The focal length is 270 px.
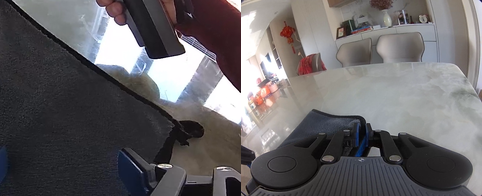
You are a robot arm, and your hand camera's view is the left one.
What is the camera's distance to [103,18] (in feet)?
1.288

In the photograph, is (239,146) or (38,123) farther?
(239,146)

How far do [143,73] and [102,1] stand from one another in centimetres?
9.3

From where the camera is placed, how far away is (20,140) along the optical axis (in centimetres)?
16.7

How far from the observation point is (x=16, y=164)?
0.153 meters

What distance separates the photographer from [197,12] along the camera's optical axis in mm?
292

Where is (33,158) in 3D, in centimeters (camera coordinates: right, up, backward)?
(-5.4, -3.9, -16.1)

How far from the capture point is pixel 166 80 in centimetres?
31.9

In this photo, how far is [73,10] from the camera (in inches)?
14.92

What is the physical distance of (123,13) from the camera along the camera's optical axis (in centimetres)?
29.1

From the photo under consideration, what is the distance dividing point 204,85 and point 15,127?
256 millimetres

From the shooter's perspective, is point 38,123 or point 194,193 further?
point 38,123

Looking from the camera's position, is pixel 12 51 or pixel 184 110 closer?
pixel 12 51

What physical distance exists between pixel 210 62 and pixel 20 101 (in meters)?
0.325

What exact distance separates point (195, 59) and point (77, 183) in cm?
30.4

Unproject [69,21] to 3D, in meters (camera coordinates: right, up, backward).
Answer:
(-0.065, 0.102, -0.346)

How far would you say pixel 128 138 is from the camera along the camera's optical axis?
0.684ft

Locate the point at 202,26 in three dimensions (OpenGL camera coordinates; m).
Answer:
(0.099, 0.080, -0.298)

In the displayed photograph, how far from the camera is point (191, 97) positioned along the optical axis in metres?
0.312

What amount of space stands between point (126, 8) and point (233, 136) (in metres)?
0.185

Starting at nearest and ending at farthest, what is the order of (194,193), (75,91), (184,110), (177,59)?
(194,193)
(75,91)
(184,110)
(177,59)

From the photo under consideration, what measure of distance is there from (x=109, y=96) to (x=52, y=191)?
10.5cm

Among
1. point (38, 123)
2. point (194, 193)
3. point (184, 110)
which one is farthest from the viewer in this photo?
point (184, 110)
